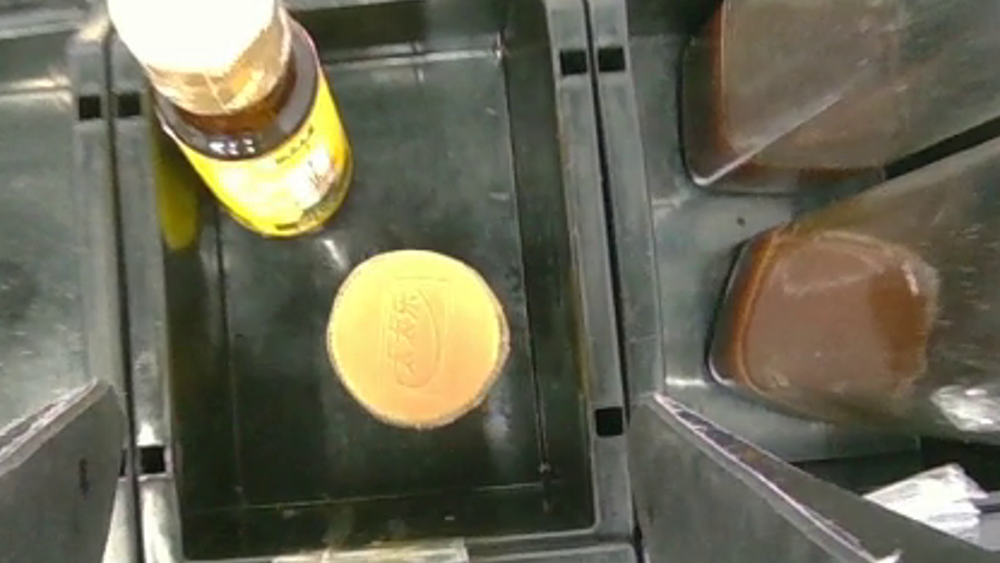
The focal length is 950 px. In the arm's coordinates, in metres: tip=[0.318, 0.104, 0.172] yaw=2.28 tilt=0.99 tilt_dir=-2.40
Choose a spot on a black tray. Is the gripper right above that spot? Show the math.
Black tray: at (455, 54)
Going straight down, the gripper lands at: (367, 421)
Gap right in the image ~ 0.020 m
Gap up in the image ~ 0.119 m
Image right, in the arm's axes = (cos(yaw), sin(yaw)) = (cos(2.28), sin(2.28)) = (-0.651, 0.759)
Image up, in the arm's axes = (-sin(yaw), cos(yaw)) = (-0.759, -0.651)
Move = gap right * image right + gap up * image up = 0.020 * (-0.651, 0.759) + 0.119 * (-0.759, -0.651) = (-0.103, -0.062) m
Goal = tip + move = (0.318, 0.104) + (-0.103, -0.062) = (0.215, 0.042) m
Distance to move = sqrt((-0.103)**2 + (-0.062)**2) = 0.120 m
Lined up (within 0.02 m)? 0.120 >= 0.02, so no
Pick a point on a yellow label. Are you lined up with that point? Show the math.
Yellow label: at (280, 193)
Going straight down, the gripper lands at: (367, 421)
Gap right in the image ~ -0.027 m
Gap up in the image ~ 0.058 m
Image right, in the arm's axes = (cos(yaw), sin(yaw)) = (cos(2.28), sin(2.28)) = (-0.651, 0.759)
Image up, in the arm's axes = (-sin(yaw), cos(yaw)) = (-0.759, -0.651)
Move = gap right * image right + gap up * image up = -0.027 * (-0.651, 0.759) + 0.058 * (-0.759, -0.651) = (-0.026, -0.058) m
Goal = tip + move = (0.318, 0.104) + (-0.026, -0.058) = (0.292, 0.046) m
Distance to move = sqrt((-0.026)**2 + (-0.058)**2) = 0.064 m
Lined up (within 0.02 m)? 0.064 >= 0.02, so no
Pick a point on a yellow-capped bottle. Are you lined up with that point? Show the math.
Yellow-capped bottle: at (241, 95)
Going straight down, the gripper lands at: (367, 421)
Gap right in the image ~ -0.024 m
Gap up in the image ~ 0.061 m
Image right, in the arm's axes = (cos(yaw), sin(yaw)) = (cos(2.28), sin(2.28)) = (-0.651, 0.759)
Image up, in the arm's axes = (-sin(yaw), cos(yaw)) = (-0.759, -0.651)
Move = gap right * image right + gap up * image up = -0.024 * (-0.651, 0.759) + 0.061 * (-0.759, -0.651) = (-0.031, -0.058) m
Goal = tip + move = (0.318, 0.104) + (-0.031, -0.058) = (0.287, 0.046) m
Distance to move = sqrt((-0.031)**2 + (-0.058)**2) = 0.066 m
Lined up (within 0.02 m)? 0.066 >= 0.02, so no
